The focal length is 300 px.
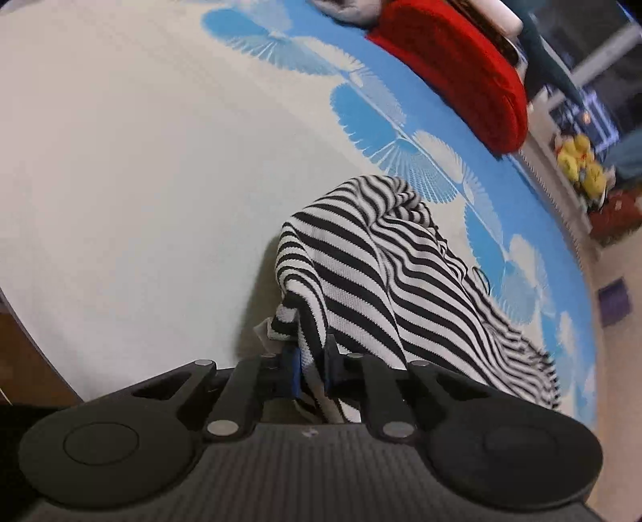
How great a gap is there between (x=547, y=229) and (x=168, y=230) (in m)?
1.050

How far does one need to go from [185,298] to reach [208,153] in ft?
0.503

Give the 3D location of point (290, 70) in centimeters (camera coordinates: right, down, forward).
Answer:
(-3.9, -31.4, 39.8)

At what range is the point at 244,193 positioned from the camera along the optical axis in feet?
0.900

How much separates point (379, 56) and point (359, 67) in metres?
0.179

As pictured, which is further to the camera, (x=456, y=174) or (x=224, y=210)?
(x=456, y=174)

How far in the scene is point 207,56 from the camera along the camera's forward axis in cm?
32.9

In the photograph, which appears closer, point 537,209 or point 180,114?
point 180,114

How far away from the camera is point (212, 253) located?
0.779ft

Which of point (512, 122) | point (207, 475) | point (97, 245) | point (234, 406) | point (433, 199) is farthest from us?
point (512, 122)

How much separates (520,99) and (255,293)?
35.13 inches

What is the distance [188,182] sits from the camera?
251mm

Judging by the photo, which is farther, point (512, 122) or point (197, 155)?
point (512, 122)

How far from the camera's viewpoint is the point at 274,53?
0.403 meters

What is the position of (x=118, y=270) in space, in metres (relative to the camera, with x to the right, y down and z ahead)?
(-0.153, 0.002, 0.196)

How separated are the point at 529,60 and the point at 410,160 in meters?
0.822

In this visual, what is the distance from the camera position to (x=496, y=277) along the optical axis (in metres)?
0.452

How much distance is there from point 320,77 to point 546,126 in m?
1.371

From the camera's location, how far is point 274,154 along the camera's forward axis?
0.312m

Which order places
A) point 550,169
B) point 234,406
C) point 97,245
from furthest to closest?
point 550,169, point 97,245, point 234,406

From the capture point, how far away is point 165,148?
0.252 meters

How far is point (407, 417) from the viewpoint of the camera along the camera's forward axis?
6.3 cm

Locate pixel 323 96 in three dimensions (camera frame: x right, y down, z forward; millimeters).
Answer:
(13, -265, 406)
